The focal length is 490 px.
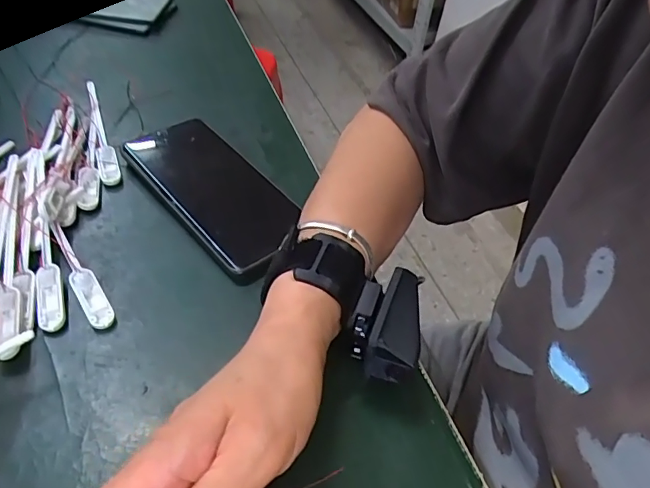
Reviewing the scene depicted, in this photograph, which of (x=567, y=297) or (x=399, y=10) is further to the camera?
(x=399, y=10)

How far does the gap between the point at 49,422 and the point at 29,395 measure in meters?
0.023

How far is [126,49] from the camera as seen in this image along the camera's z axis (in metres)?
0.526

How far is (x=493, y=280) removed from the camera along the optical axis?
126.6cm

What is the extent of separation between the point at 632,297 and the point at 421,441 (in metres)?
0.129

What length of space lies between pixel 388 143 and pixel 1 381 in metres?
0.271

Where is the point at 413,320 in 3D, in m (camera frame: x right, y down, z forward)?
(0.050, 0.043, 0.276)

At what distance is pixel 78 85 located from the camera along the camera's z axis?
0.459 m

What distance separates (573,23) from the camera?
254 mm

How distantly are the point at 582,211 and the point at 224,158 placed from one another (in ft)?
0.856

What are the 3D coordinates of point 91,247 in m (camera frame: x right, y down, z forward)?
(-0.160, 0.002, 0.339)

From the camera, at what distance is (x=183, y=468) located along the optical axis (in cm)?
18.4

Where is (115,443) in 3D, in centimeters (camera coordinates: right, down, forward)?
(-10.8, 10.2, 25.3)

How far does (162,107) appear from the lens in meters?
0.489

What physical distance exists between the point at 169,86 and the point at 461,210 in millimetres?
319

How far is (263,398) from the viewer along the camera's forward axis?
0.654 ft

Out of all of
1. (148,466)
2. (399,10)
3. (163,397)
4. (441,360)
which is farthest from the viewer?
(399,10)

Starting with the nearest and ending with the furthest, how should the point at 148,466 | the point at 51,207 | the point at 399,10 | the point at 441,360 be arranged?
1. the point at 148,466
2. the point at 51,207
3. the point at 441,360
4. the point at 399,10

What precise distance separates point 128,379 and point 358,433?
132 millimetres

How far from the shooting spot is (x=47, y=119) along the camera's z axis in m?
0.414

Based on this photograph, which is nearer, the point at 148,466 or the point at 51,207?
the point at 148,466

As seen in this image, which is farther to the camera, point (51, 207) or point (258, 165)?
point (258, 165)

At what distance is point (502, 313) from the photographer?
0.307m
